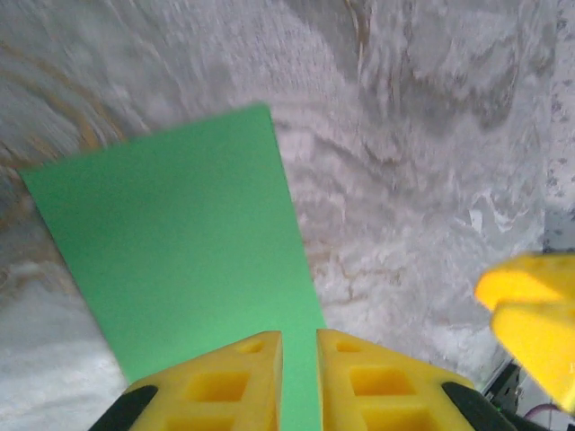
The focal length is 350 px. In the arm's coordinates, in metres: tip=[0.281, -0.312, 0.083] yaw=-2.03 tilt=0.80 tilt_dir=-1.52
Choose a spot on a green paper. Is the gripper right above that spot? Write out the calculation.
Green paper: at (172, 224)
Going straight down, the gripper lands at: (184, 290)
Error right in the picture ≈ -0.003 m
Error up in the picture ≈ 0.027 m
Picture right, in the arm's axes = (cos(yaw), sin(yaw)) = (cos(-2.03), sin(-2.03)) = (-0.443, -0.896)
Picture up, in the arm's axes = (-sin(yaw), cos(yaw)) = (0.896, -0.443)
Move = error right × picture right + error up × picture up = -0.003 × (-0.443, -0.896) + 0.027 × (0.896, -0.443) = (0.026, -0.009) m
Target = tip + move = (0.281, -0.312) + (0.026, -0.009) = (0.307, -0.321) m
Length of the move = √(0.026² + (-0.009)²) = 0.028 m
Lined up (within 0.02 m)? 0.028 ≥ 0.02, so no
